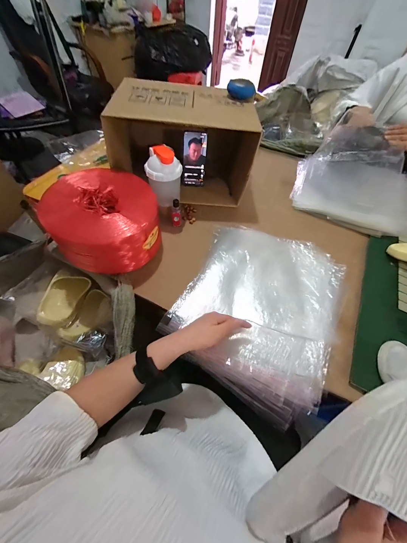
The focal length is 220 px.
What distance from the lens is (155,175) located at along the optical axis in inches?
22.60

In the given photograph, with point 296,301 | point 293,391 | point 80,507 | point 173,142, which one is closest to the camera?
point 80,507

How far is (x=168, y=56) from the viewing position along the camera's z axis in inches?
81.08

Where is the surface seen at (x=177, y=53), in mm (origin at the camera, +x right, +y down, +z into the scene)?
(-247, -2081, 2073)

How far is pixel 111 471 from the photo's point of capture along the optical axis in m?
0.231

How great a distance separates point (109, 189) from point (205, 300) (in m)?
0.371

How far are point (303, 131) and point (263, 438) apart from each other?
4.442 ft

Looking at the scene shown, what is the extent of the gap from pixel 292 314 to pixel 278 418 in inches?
8.60

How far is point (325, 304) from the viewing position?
53.8 centimetres

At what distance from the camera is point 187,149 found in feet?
2.272

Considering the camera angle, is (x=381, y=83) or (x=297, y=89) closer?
(x=381, y=83)

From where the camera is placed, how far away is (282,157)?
3.266 feet

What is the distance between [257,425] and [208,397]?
4.70 inches

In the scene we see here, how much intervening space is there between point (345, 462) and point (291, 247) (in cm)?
51.1

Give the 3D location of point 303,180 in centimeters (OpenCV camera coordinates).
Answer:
(38.4, -35.0, 83.3)

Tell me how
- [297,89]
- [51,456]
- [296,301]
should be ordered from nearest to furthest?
1. [51,456]
2. [296,301]
3. [297,89]

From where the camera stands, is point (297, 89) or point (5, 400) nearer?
point (5, 400)

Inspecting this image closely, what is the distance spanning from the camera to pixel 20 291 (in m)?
0.535

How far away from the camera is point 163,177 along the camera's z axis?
0.577 m

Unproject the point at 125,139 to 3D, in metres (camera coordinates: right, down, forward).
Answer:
(-0.228, -0.381, 0.630)

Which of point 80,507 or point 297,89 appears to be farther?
point 297,89

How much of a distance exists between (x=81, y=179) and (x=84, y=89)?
6.518 feet

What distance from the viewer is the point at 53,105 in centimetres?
158.0
